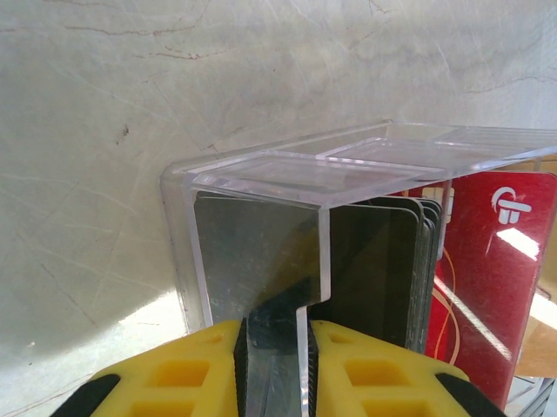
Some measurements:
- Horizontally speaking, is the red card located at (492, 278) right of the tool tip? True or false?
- true
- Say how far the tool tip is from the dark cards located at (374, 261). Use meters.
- 0.036 m
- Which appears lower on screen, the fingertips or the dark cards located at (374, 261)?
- the fingertips
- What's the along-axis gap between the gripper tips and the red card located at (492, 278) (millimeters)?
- 12 mm
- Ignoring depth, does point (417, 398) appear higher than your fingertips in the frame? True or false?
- false
